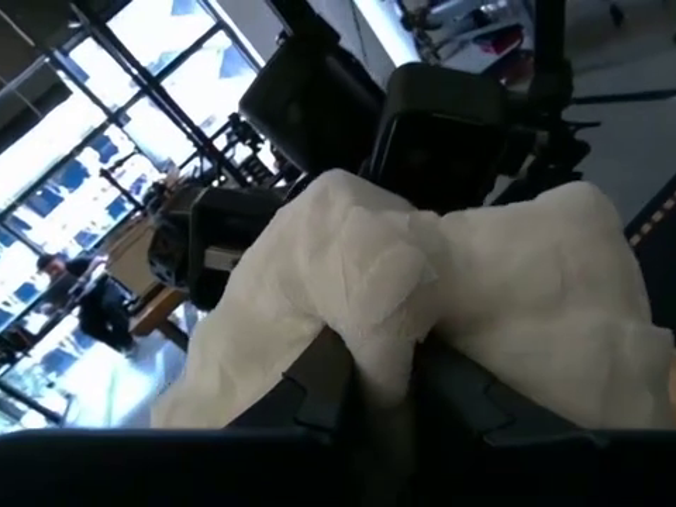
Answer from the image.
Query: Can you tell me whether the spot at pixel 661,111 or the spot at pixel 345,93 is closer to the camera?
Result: The spot at pixel 345,93
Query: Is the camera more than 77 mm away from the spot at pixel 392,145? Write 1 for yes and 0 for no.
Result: 1
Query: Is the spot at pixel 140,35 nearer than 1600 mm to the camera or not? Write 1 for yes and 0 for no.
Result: 0
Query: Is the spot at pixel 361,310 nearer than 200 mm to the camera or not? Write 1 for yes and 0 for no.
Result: 1
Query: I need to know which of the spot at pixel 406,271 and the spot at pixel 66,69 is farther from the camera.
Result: The spot at pixel 66,69
